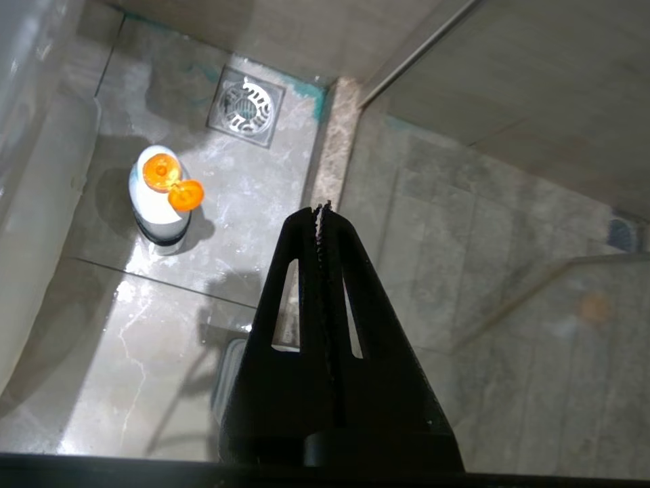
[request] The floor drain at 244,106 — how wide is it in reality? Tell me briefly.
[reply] Edge to edge, the floor drain at 244,106 spans 10.3 centimeters.
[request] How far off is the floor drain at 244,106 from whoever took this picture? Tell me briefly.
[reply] In camera coordinates, the floor drain at 244,106 has a depth of 68.5 centimeters.
